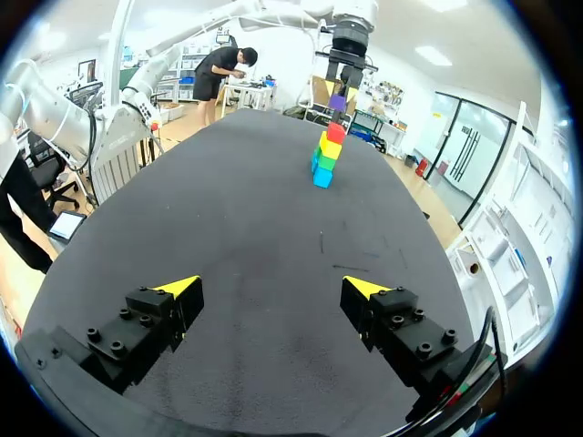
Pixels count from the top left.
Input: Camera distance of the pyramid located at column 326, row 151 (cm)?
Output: 35.9 centimeters
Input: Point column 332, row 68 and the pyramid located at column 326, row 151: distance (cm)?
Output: 19.0 centimeters
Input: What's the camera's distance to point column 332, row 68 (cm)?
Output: 31.1 centimeters
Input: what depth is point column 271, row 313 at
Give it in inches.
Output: 6.8 inches
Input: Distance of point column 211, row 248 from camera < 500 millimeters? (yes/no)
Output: yes
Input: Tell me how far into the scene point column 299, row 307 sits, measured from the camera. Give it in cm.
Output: 18.5 centimeters
